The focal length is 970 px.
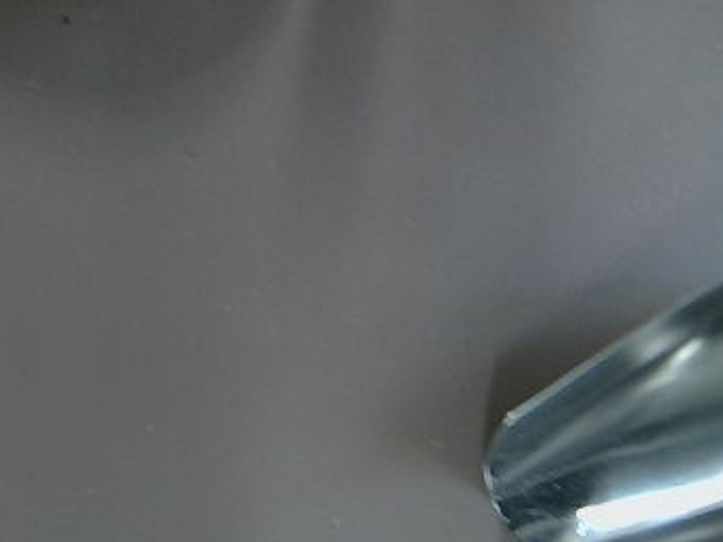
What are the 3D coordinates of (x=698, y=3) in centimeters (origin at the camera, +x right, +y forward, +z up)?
(11.3, 34.4, 9.0)

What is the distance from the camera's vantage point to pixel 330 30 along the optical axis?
1.101ft

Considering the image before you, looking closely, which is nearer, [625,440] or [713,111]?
[625,440]

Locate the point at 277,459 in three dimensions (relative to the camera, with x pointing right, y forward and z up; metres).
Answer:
(-0.029, 0.332, -0.065)

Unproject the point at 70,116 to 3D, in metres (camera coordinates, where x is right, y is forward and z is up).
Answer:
(-0.101, 0.329, 0.054)

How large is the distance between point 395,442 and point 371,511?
2.5 cm

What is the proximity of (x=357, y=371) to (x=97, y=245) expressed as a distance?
100mm

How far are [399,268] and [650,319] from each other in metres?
0.086

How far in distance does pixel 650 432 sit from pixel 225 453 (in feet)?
0.453

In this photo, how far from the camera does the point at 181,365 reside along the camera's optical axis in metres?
0.330

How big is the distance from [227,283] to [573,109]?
0.431 ft

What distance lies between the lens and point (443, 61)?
1.109ft

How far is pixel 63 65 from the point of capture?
32.9 centimetres

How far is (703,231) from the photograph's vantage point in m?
0.343

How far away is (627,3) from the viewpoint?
0.342 meters

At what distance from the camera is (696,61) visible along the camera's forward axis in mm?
344

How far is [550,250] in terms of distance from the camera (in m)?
0.339

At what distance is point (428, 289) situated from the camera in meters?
0.336
